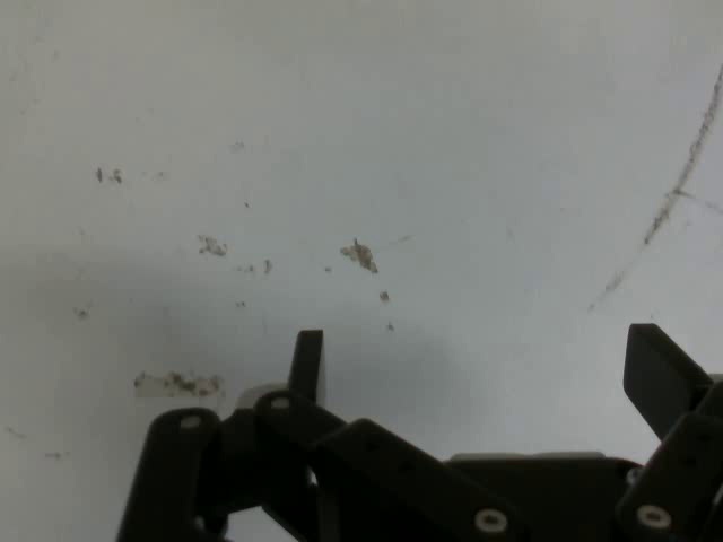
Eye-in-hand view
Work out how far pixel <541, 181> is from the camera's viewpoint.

33.0 centimeters

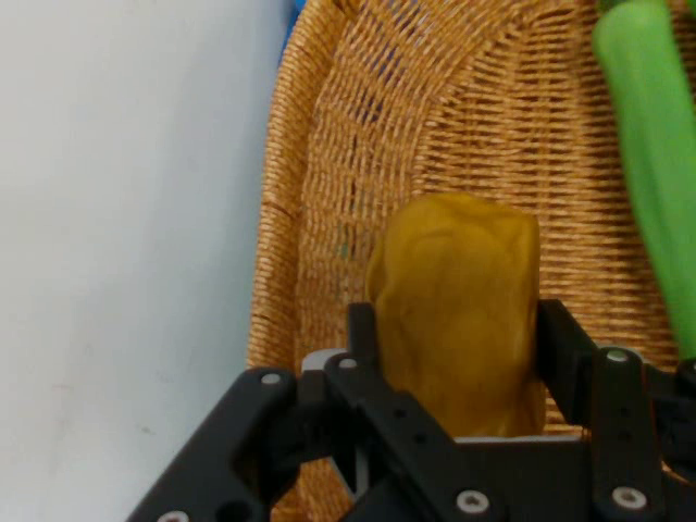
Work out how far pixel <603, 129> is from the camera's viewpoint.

29.8 centimeters

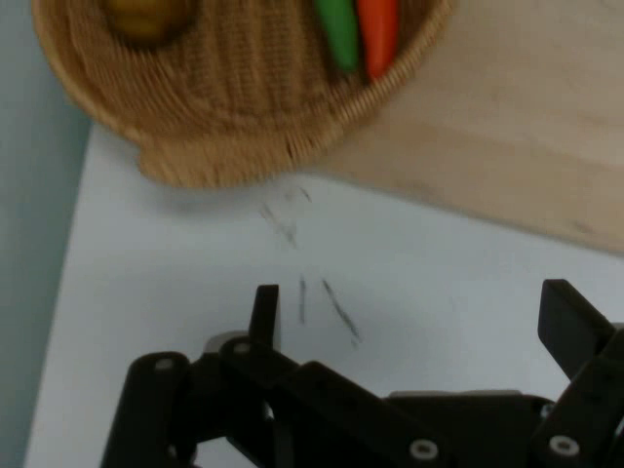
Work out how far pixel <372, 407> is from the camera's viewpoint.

10.6 centimeters

